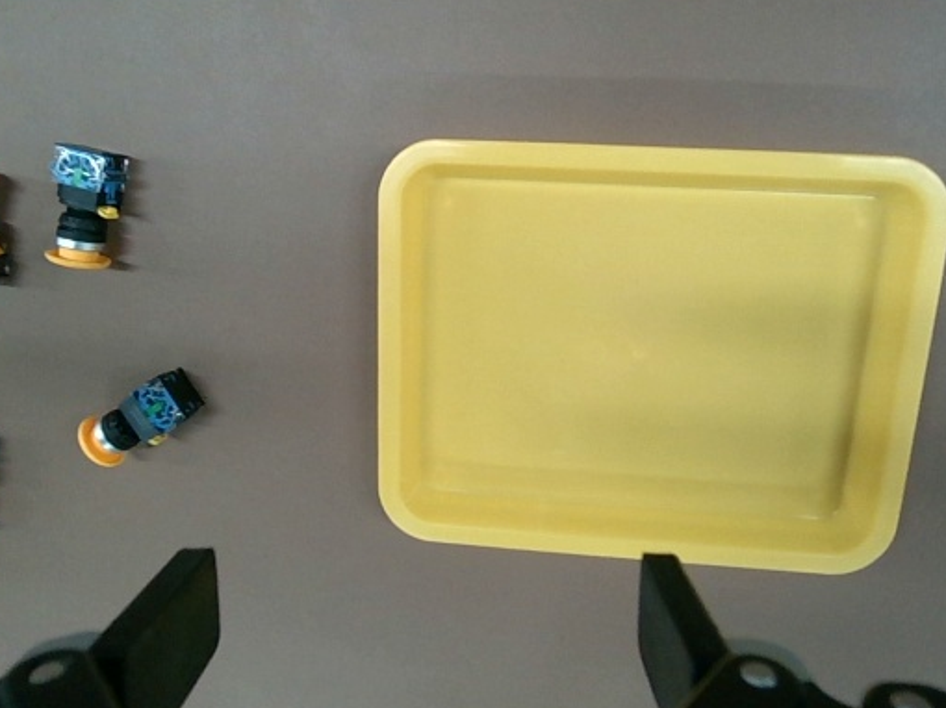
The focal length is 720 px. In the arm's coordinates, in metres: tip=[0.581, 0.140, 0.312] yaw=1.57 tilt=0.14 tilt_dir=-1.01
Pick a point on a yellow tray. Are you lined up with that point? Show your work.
Yellow tray: at (655, 351)
Going straight down, the gripper lands at: (520, 309)
Error right in the image ≈ 0.088 m
Error up in the image ≈ -0.028 m
Image right, in the arm's axes = (cos(yaw), sin(yaw)) = (cos(1.57), sin(1.57)) = (0.001, 1.000)
Image up, in the arm's axes = (-sin(yaw), cos(yaw)) = (-1.000, 0.001)
Move = error right × image right + error up × image up = 0.088 × (0.001, 1.000) + (-0.028) × (-1.000, 0.001) = (0.028, 0.088) m
Target = tip + move = (0.581, 0.140) + (0.028, 0.088) = (0.609, 0.228) m
Distance to move = √(0.028² + 0.088²) = 0.092 m
Lined up (within 0.02 m)? 0.092 ≥ 0.02, so no
